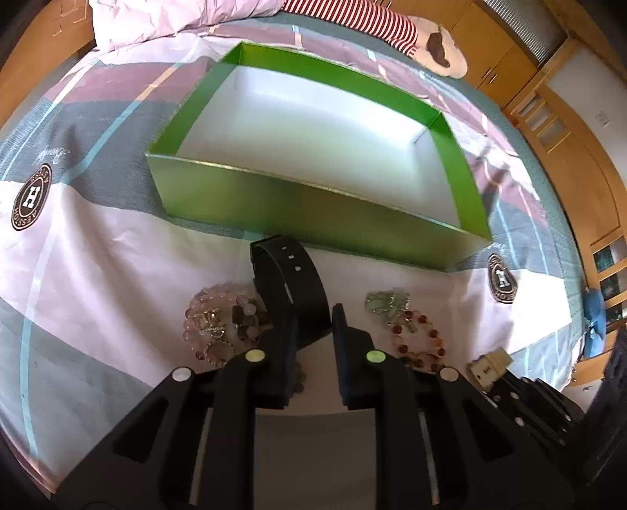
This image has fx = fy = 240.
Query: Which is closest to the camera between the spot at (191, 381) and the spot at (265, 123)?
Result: the spot at (191, 381)
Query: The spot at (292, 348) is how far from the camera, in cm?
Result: approx. 8.6 cm
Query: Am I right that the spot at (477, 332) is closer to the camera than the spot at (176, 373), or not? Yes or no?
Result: no
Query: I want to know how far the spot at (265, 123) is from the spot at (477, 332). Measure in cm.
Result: approx. 33.9 cm
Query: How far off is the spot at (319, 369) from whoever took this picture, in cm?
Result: approx. 16.1 cm
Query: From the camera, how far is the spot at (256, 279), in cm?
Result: approx. 16.5 cm
